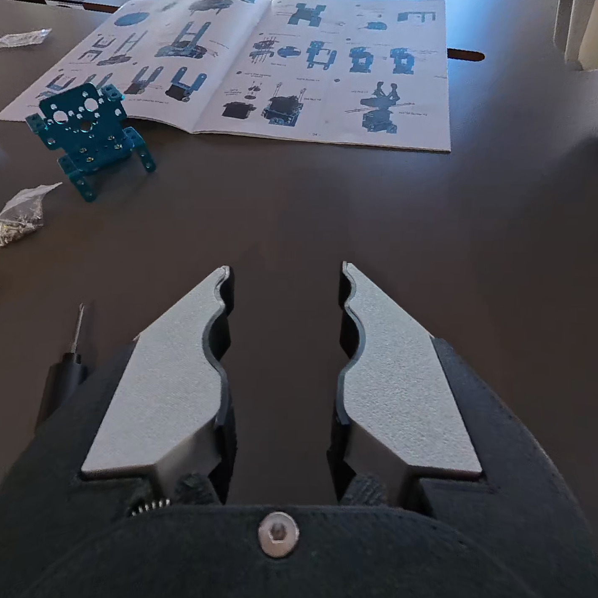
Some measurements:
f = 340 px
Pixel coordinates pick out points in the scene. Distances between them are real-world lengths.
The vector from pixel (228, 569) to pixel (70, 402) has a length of 0.052 metres.
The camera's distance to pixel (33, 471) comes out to 0.061 metres.
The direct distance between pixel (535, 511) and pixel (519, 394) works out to 0.123 metres.
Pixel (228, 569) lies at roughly 0.046 metres from the camera.
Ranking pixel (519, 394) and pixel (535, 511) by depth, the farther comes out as pixel (519, 394).
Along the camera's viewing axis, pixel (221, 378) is 0.081 metres out.
